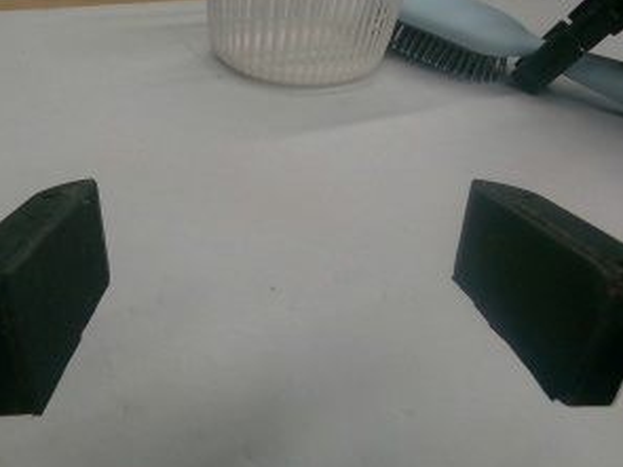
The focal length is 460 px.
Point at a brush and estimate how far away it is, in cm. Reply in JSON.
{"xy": [457, 36], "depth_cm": 32.1}
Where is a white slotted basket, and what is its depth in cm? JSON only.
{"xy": [298, 32], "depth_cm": 27.1}
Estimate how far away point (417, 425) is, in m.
0.140
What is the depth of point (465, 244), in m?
0.100
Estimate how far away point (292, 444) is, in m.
0.131
